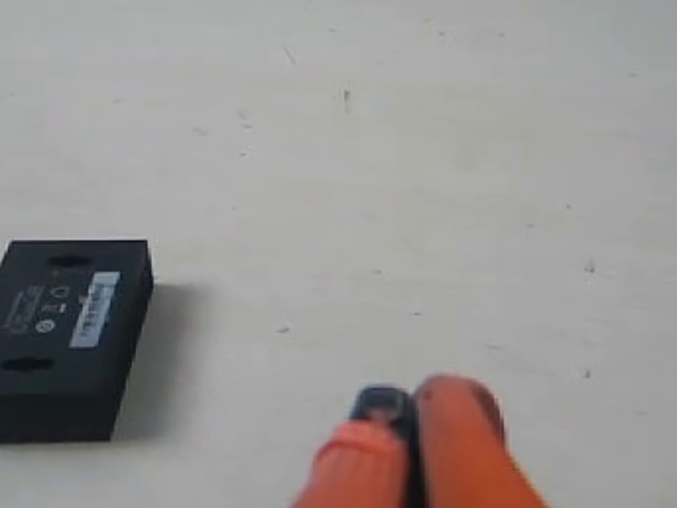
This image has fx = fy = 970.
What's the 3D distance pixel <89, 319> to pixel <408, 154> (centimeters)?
Approx. 18.8 centimeters.
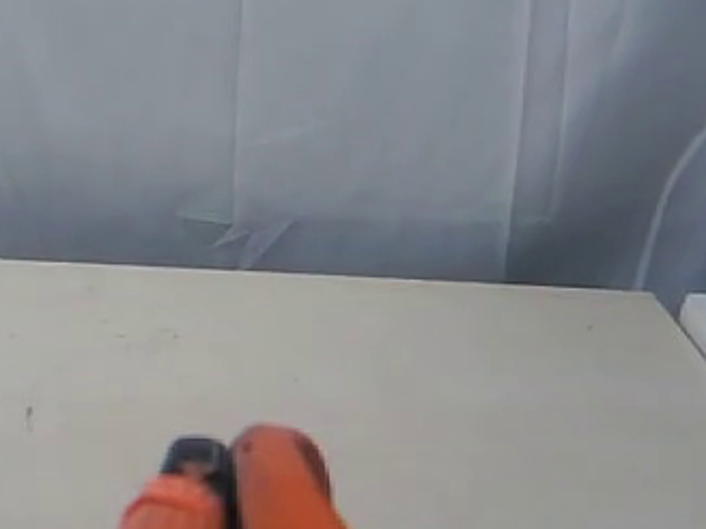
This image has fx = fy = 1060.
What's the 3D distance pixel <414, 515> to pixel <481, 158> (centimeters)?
Approx. 32.3 centimeters.
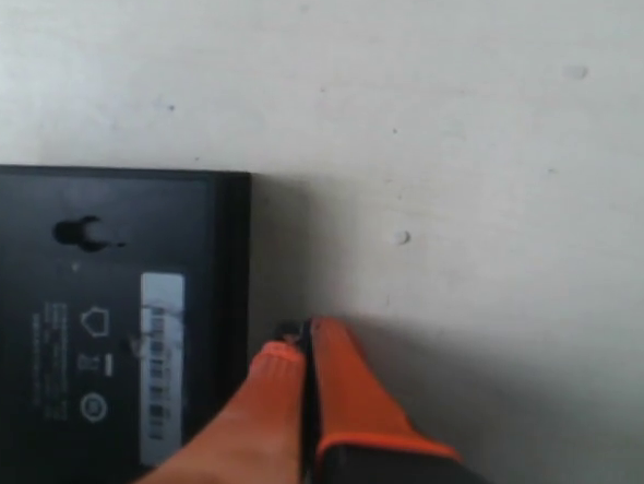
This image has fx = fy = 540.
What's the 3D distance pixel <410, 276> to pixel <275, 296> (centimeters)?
Approx. 3.3 centimeters.
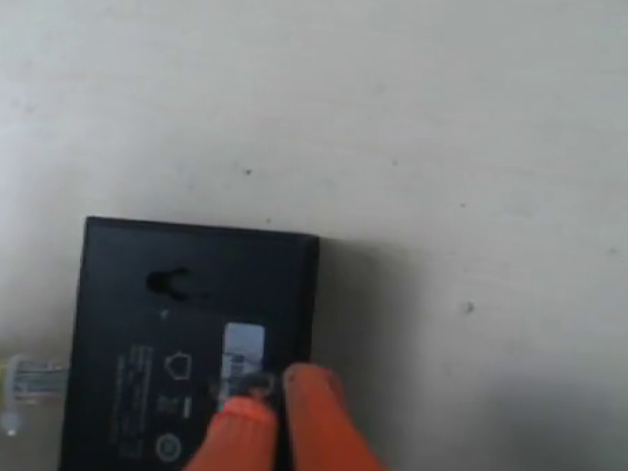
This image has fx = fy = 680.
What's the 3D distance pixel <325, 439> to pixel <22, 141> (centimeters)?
Approx. 13.6 centimeters.
